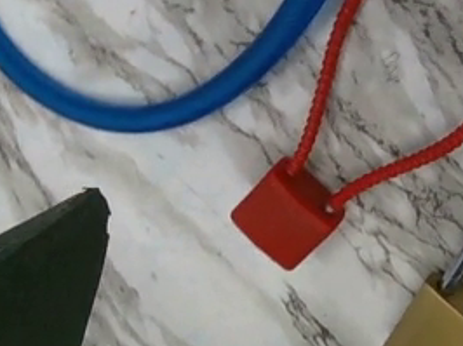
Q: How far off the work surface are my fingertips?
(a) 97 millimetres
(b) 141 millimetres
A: a
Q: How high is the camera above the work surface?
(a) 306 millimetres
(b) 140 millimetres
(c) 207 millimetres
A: c
